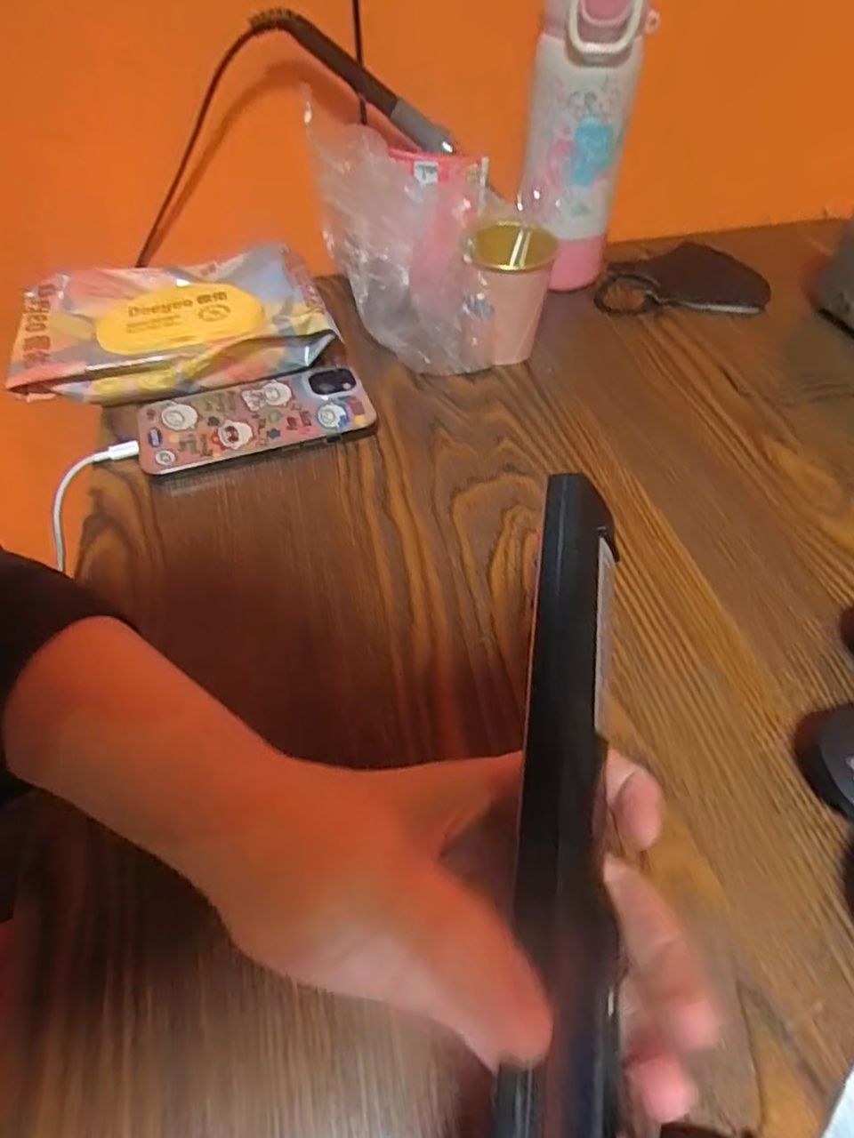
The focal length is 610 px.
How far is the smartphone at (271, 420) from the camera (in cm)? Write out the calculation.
Edge pixels: (137, 446), (368, 396)
Physical size parallel to the image plane ≈ 15.6 cm
Apparent size = √((368 - 137)² + (446 - 396)²) = 236 px
Depth = focal length · physical size / apparent size = 610 · 15.6 / 236 = 40.3 cm
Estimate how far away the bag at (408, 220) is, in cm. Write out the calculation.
Edge pixels: (304, 98), (487, 367)
Physical size parallel to the image plane ≈ 22.9 cm
Apparent size = √((487 - 304)² + (367 - 98)²) = 325 px
Depth = focal length · physical size / apparent size = 610 · 22.9 / 325 = 43.0 cm
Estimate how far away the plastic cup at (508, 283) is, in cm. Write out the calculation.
Edge pixels: (512, 219), (512, 366)
Physical size parallel to the image plane ≈ 10.4 cm
Apparent size = 366 - 219 = 147 px
Depth = focal length · physical size / apparent size = 610 · 10.4 / 147 = 43.2 cm
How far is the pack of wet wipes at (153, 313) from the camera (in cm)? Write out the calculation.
Edge pixels: (6, 375), (339, 330)
Physical size parallel to the image plane ≈ 24.4 cm
Apparent size = √((339 - 6)² + (375 - 330)²) = 336 px
Depth = focal length · physical size / apparent size = 610 · 24.4 / 336 = 44.3 cm
